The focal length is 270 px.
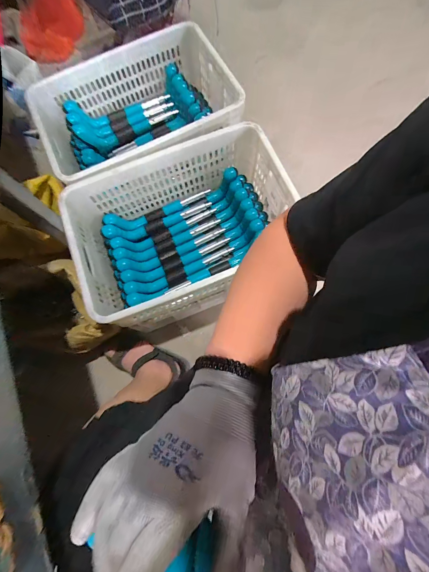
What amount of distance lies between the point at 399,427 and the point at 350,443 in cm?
2.6

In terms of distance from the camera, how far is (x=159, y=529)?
0.156 metres

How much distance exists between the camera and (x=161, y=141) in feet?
2.181

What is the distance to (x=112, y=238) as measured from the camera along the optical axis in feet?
2.455

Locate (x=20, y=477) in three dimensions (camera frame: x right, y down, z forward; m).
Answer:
(-0.197, 0.194, 0.271)

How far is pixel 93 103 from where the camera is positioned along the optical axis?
0.838m

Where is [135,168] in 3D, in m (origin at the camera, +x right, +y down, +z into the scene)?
(-0.193, -0.287, 0.653)

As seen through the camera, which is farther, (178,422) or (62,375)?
(62,375)

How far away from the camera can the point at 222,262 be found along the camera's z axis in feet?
2.482

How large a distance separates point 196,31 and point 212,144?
0.349 meters

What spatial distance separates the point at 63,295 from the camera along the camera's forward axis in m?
0.768

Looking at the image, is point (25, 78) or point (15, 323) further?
point (25, 78)

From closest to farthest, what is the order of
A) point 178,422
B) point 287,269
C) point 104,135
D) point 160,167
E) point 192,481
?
point 192,481 < point 178,422 < point 287,269 < point 160,167 < point 104,135

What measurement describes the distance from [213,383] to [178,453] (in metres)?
0.060

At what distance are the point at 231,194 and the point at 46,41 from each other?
1.130m

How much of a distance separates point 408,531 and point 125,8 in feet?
3.648

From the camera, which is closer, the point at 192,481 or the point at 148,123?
the point at 192,481

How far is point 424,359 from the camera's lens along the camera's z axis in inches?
4.60

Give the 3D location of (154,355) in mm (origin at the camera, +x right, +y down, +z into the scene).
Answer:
(-166, 191, 733)

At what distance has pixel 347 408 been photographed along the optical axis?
140 millimetres

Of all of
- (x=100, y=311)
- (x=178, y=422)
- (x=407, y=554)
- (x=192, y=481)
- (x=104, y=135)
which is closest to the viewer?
(x=407, y=554)

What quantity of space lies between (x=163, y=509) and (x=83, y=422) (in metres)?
0.703

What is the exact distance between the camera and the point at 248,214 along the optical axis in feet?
2.435
